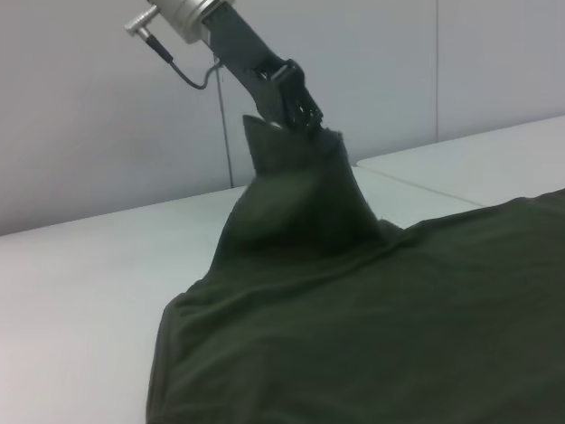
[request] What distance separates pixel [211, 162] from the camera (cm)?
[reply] about 83.4 cm
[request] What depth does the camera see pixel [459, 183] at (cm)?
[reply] about 73.2 cm
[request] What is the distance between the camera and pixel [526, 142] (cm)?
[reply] about 91.6 cm
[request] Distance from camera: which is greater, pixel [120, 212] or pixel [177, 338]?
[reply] pixel [120, 212]
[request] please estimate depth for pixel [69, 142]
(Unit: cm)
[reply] about 74.7 cm
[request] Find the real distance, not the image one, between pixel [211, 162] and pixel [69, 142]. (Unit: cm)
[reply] about 20.0 cm
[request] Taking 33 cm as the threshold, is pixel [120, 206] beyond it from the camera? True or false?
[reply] true
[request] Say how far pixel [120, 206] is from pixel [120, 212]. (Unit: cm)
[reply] about 3.5 cm
